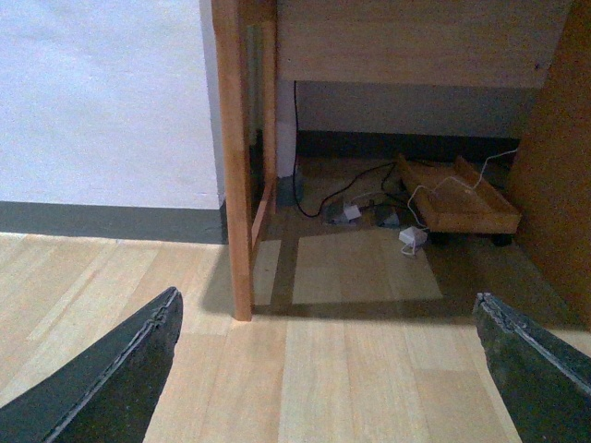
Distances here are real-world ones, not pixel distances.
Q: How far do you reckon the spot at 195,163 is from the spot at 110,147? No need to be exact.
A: Roughly 0.25 m
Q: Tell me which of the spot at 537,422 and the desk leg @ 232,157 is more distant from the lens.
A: The desk leg @ 232,157
